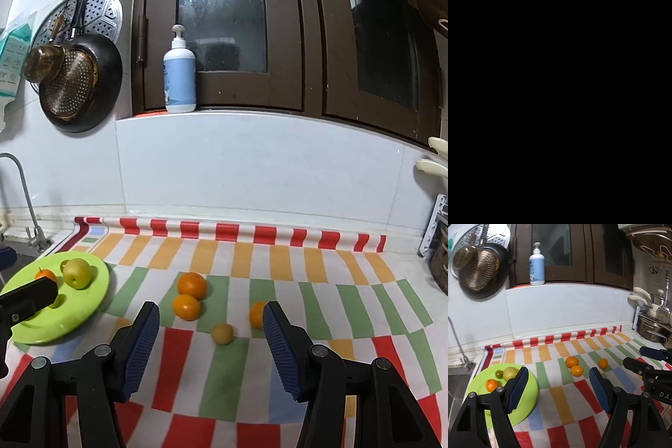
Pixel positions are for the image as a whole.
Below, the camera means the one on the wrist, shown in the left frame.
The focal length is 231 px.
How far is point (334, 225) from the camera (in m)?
0.425
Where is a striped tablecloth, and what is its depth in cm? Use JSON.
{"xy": [320, 286], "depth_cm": 33.9}
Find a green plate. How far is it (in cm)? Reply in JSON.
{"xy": [95, 286], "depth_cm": 32.1}
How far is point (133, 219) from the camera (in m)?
0.468
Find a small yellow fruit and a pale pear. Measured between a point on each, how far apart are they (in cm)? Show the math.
Small yellow fruit: pixel (222, 333), depth ≈ 24.9 cm
Pale pear: pixel (78, 273), depth ≈ 30.7 cm
Gap across the image ≈ 22.2 cm
Depth gap = 30.7 − 24.9 = 5.8 cm
Total distance = √(gap across the image² + depth gap²) = √(22.2² + 5.8²) = 22.9 cm
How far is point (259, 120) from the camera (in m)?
0.354
